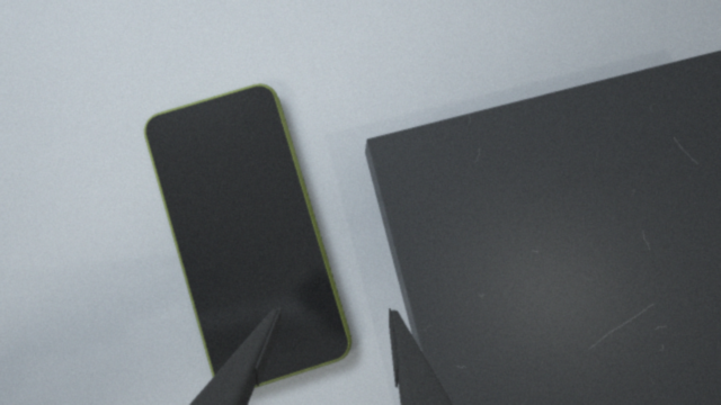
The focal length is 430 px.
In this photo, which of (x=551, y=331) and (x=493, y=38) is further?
(x=493, y=38)

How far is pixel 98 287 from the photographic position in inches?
9.60

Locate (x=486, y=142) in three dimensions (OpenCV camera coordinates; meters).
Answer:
(0.061, -0.029, 0.212)

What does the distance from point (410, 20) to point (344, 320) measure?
177mm

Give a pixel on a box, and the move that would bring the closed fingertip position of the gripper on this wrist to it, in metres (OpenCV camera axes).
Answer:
[566,241], offset (0.108, -0.021, 0.057)

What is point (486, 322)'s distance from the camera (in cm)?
20.6

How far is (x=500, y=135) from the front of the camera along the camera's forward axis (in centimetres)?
21.2

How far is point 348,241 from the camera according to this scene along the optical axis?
24.7cm

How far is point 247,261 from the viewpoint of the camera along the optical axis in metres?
0.24

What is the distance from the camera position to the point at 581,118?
213mm

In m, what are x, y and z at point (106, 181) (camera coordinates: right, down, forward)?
(-0.145, -0.012, 0.248)

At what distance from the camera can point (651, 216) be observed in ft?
0.69

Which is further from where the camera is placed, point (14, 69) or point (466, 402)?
point (14, 69)

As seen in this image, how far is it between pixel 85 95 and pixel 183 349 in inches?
6.15

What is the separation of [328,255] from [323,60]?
0.373ft

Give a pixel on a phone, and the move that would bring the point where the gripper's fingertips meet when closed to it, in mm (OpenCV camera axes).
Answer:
(247, 230), offset (-53, -25, 87)

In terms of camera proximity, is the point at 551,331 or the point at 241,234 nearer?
the point at 551,331

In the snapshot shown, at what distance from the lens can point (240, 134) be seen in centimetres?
24.2

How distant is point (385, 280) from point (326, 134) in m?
0.09
